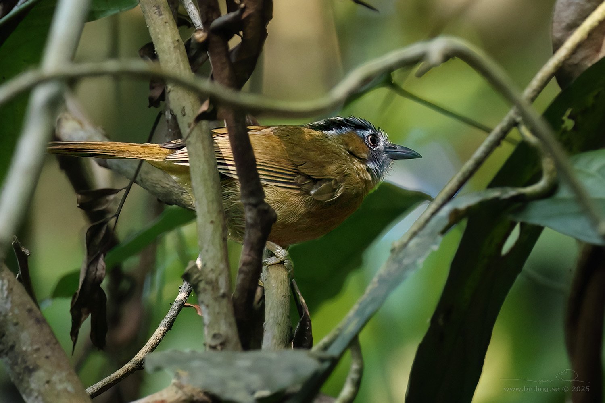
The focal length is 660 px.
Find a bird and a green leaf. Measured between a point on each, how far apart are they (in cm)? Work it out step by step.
Bird: pixel (284, 168), depth ≈ 29.5 cm
Green leaf: pixel (129, 246), depth ≈ 26.9 cm
Gap in the image plane ≈ 7.1 cm
Depth gap = 29.5 − 26.9 = 2.6 cm
Straight-line distance = √(gap in the image plane² + depth gap²) = √(7.1² + 2.6²) = 7.6 cm
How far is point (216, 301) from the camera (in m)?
0.165
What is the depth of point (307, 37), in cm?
43.0
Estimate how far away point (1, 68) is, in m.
0.253
